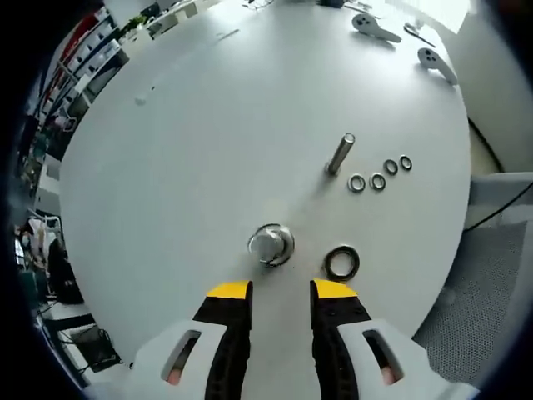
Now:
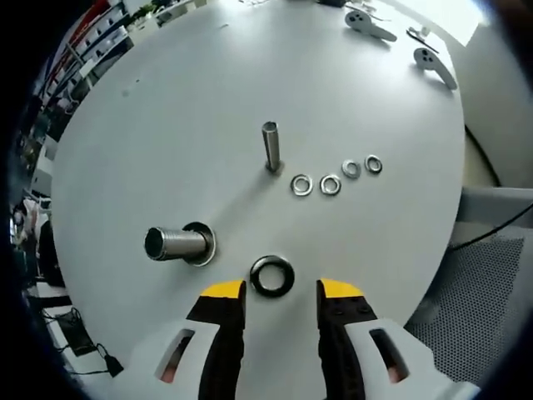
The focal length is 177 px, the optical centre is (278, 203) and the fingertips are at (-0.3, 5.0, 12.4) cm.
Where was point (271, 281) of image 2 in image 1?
[341, 268]
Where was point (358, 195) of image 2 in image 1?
[398, 189]
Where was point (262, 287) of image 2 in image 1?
[334, 273]
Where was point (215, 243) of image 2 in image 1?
[291, 241]
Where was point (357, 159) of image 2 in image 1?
[394, 158]
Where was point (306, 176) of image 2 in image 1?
[359, 175]
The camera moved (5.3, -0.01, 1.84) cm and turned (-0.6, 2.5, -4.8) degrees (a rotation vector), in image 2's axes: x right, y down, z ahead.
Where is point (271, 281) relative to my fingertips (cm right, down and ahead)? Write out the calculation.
Same point in image 1: (341, 268)
Lens distortion: too large to triangulate
Estimated depth ~ 13.5 cm
Right of the camera ~ -0.5 cm
Down from the camera ~ 6.3 cm
Offset = (right, down, depth) - fingertips = (-0.5, 6.3, 13.5) - (-0.3, 5.0, 12.4) = (-0.2, 1.3, 1.1) cm
Would the fingertips close on that exact spot? maybe
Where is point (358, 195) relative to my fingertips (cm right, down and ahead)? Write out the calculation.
Same point in image 1: (398, 189)
Lens distortion: too large to triangulate
Estimated depth ~ 14.7 cm
Right of the camera ~ 7.2 cm
Down from the camera ~ -0.8 cm
Offset = (right, down, depth) - fingertips = (7.2, -0.8, 14.7) - (-0.3, 5.0, 12.4) = (7.5, -5.8, 2.3) cm
Would the fingertips close on that exact spot? no
